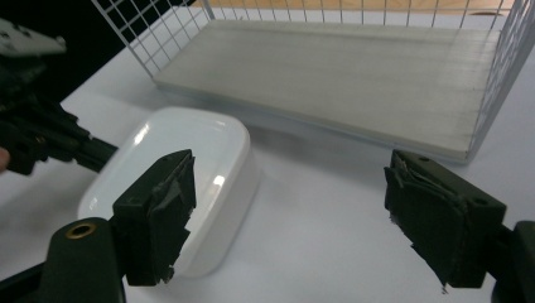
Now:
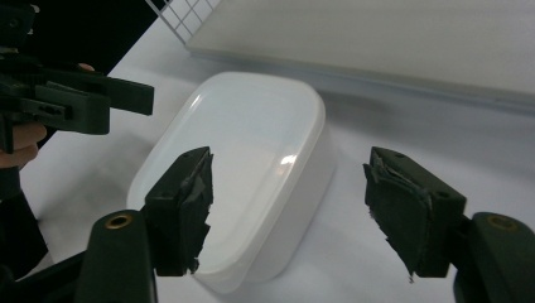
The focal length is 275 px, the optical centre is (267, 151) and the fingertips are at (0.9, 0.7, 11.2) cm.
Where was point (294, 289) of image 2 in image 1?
[232, 285]
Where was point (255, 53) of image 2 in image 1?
[216, 92]
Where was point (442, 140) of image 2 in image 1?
[349, 169]
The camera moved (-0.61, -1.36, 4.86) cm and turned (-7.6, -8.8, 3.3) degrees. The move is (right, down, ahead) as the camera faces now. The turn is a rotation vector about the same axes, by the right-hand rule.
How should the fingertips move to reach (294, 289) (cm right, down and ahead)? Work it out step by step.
In image 1: (232, 285)
Lens distortion: small
With the camera's turn undone = (232, 285) rotated by (7.6, 8.8, -3.3) degrees = (281, 242)
Parallax in y = 242 - 289 = -47 px
Pixels from centre = 242 - 151 = 91 px
Depth = (focal length * move down - pixels from centre * move ahead) / parallax = (275 * (-1.36) - 91 * 4.86) / (-47) = (-374 - 442.26) / (-47) = -816.26 / (-47) = 17.4 cm
Right of the camera = (x - centre x) * depth / focal length = (294 - 267) * 17.4 / 275 = 1.7 cm
Down from the camera = (y - centre y) * depth / focal length = (289 - 151) * 17.4 / 275 = 8.7 cm
Offset = (right, down, depth) - fingertips = (1.7, 8.7, 17.4) - (0.9, 0.7, 11.2) = (0.8, 8.0, 6.2) cm
Between the fingers? no
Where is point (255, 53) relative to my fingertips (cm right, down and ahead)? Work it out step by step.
In image 1: (216, 92)
Lens distortion: small
With the camera's turn undone = (216, 92) rotated by (7.6, 8.8, -3.3) degrees = (253, 56)
Parallax in y = 56 - 53 = 3 px, too small to triangulate
Estimated depth ≈ 28.8 cm
Right of the camera = (x - centre x) * depth / focal length = (255 - 267) * 28.8 / 275 = -1.3 cm
Down from the camera = (y - centre y) * depth / focal length = (53 - 151) * 28.8 / 275 = -10.3 cm
Offset = (right, down, depth) - fingertips = (-1.3, -10.3, 28.8) - (0.9, 0.7, 11.2) = (-2.2, -11.0, 17.6) cm
Between the fingers? no
